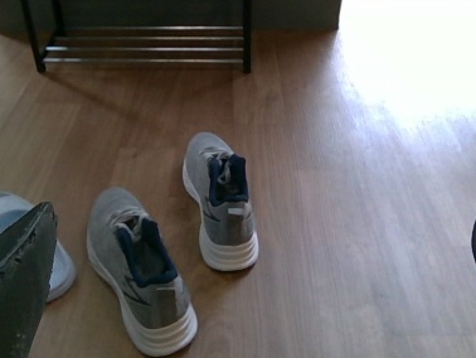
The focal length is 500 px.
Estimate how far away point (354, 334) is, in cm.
64.8
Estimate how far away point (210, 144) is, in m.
0.807
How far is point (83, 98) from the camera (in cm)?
110.2
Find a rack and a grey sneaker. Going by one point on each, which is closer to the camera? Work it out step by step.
Rack: at (189, 44), depth ≈ 132.6 cm
Grey sneaker: at (127, 252), depth ≈ 57.4 cm
Comparison: 57.4 < 132.6
Answer: grey sneaker
